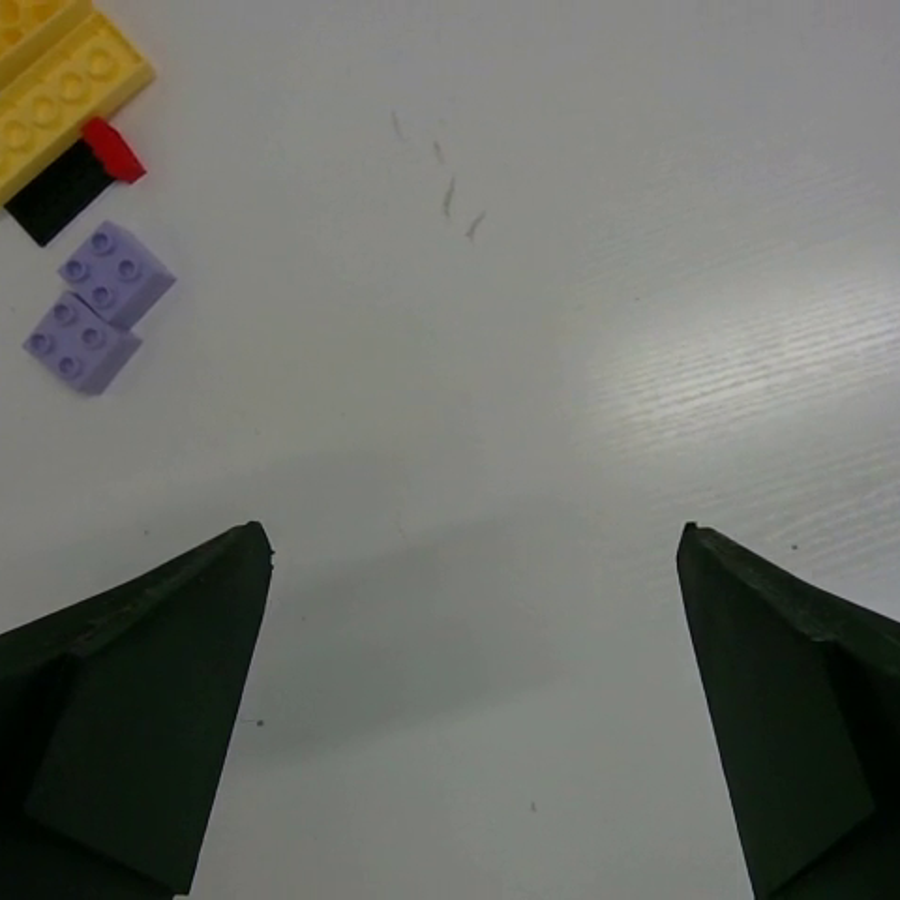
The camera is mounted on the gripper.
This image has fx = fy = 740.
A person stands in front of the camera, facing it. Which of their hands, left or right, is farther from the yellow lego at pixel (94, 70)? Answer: left
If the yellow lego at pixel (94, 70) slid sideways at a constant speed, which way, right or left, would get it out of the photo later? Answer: right
